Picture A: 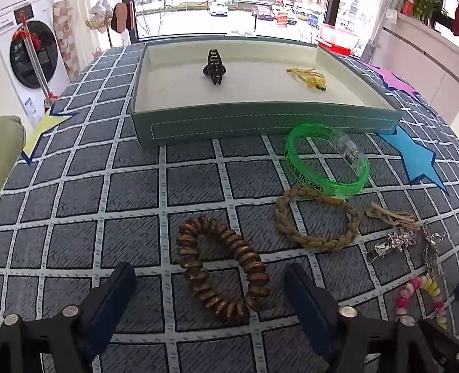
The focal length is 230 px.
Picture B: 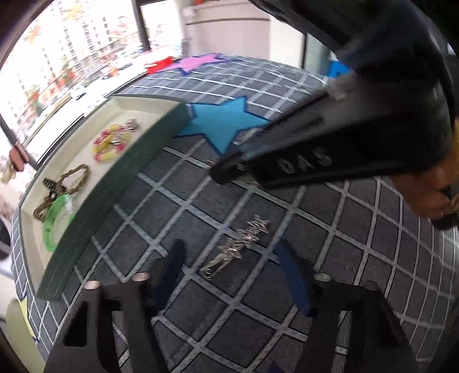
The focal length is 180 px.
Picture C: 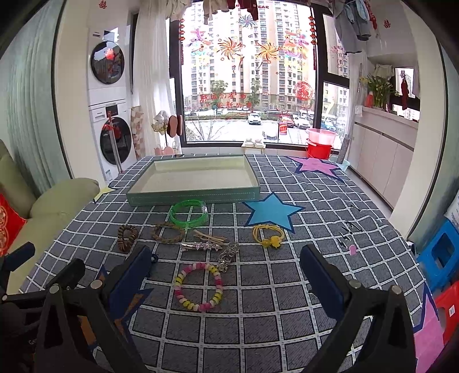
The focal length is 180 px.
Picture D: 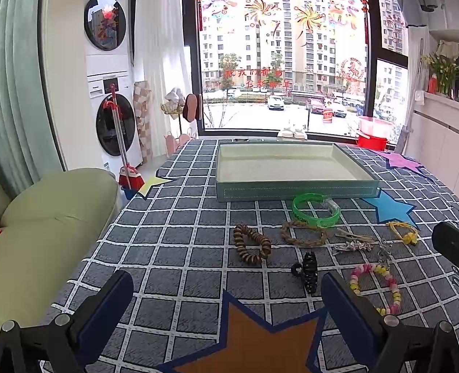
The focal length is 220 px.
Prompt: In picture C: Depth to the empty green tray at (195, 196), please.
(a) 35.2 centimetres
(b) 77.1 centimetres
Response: a

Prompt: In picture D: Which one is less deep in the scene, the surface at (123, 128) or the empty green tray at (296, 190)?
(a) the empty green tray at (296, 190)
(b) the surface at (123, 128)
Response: a

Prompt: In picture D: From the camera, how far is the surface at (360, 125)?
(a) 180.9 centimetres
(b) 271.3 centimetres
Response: a

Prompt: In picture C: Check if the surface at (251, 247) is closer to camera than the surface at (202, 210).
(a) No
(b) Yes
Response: b

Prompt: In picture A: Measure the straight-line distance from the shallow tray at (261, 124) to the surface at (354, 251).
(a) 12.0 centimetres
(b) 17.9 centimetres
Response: a

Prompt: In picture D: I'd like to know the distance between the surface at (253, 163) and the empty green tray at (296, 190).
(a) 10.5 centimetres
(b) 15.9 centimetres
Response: b

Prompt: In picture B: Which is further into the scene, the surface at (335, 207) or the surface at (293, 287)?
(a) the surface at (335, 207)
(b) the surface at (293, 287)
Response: a

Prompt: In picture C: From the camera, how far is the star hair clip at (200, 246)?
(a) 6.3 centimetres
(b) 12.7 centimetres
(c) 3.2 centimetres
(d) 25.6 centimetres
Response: d

